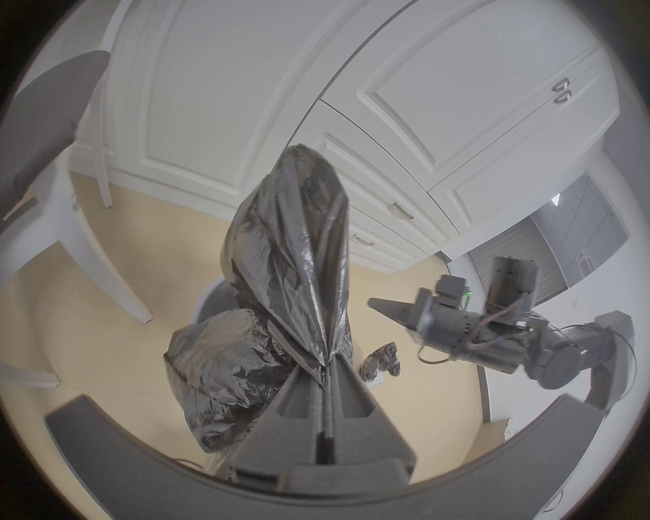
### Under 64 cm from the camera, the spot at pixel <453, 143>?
Yes

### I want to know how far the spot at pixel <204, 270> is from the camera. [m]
0.425 m

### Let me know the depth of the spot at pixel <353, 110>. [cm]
28.1 cm

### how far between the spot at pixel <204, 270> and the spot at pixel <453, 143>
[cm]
73.4 cm

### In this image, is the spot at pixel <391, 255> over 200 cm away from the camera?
No

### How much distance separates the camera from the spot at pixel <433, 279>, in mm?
1496 mm

